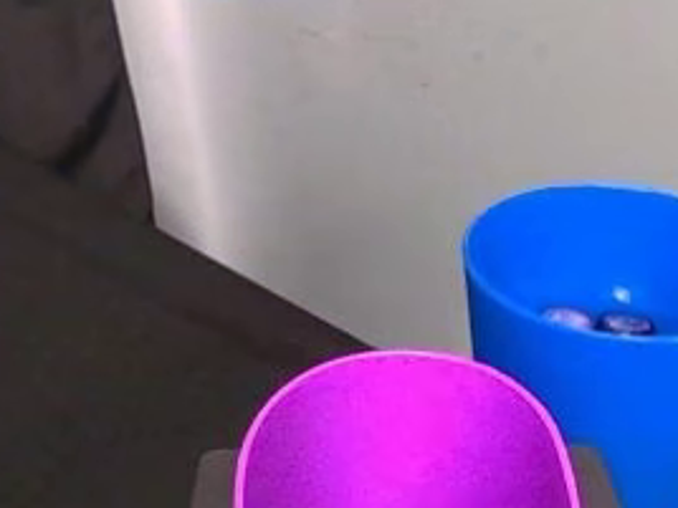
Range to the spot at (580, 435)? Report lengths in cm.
Depth: 19.4 cm.

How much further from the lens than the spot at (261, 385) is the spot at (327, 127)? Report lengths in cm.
About 41.5 cm further away.

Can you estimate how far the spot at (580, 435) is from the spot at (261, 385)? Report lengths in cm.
About 26.8 cm, straight-line.

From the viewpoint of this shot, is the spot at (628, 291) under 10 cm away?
No.

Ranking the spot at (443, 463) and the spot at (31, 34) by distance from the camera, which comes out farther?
The spot at (31, 34) is deeper.

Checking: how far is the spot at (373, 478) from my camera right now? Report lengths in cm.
It's about 17.4 cm away.

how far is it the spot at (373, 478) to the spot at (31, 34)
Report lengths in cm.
Just about 75.6 cm.

